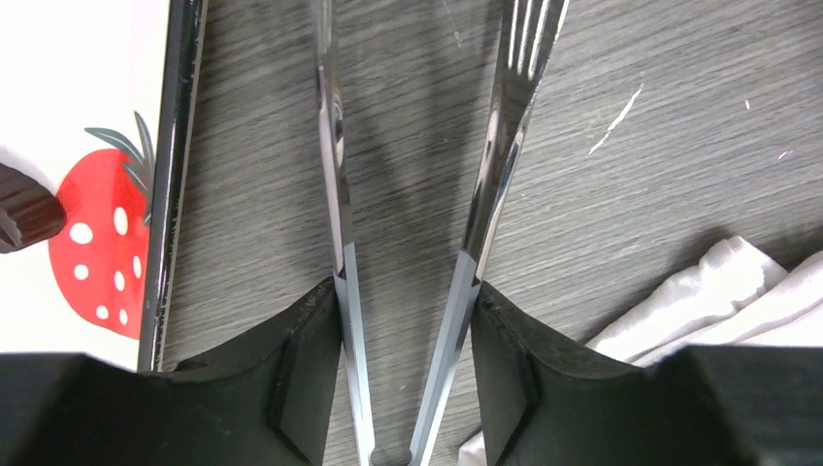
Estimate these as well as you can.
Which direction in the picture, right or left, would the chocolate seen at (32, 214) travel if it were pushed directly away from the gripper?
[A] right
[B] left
B

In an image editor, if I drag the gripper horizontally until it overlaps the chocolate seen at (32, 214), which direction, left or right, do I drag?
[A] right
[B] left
B

